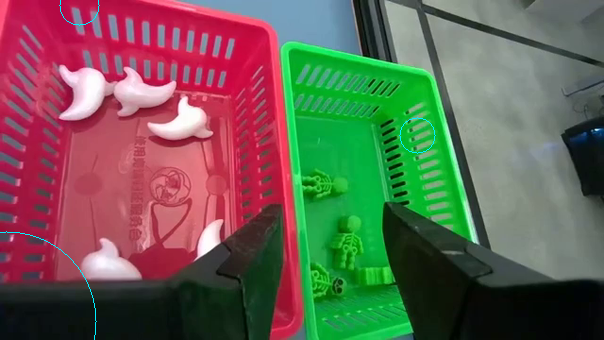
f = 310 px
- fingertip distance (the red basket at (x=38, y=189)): 12.9 centimeters
